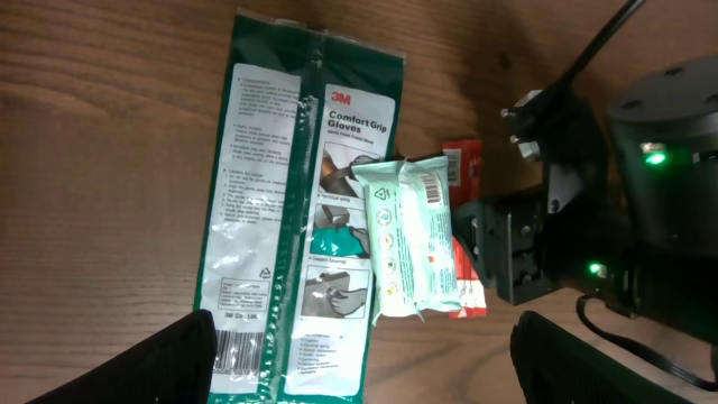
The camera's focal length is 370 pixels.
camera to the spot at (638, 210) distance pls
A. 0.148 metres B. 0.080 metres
A.
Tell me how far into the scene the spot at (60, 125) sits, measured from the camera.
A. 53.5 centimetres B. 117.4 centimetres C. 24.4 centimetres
C.
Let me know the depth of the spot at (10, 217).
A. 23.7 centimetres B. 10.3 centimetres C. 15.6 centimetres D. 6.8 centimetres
A.
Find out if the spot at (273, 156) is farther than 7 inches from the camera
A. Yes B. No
A.
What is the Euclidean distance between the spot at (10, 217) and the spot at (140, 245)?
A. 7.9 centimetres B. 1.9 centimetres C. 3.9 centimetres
A.
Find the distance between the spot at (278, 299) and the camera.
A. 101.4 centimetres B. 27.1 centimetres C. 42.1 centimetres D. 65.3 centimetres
B.
